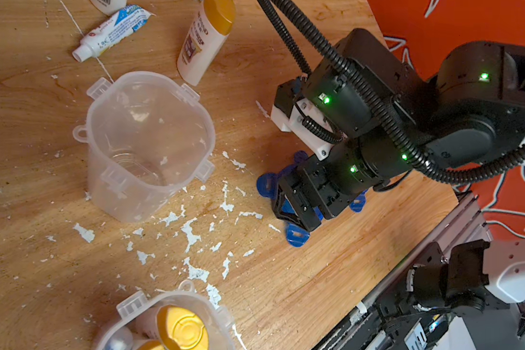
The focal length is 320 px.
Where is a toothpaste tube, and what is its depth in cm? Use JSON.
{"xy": [130, 17], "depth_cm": 35.7}
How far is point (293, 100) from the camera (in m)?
0.347
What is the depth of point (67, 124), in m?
0.312
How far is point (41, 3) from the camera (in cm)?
32.5
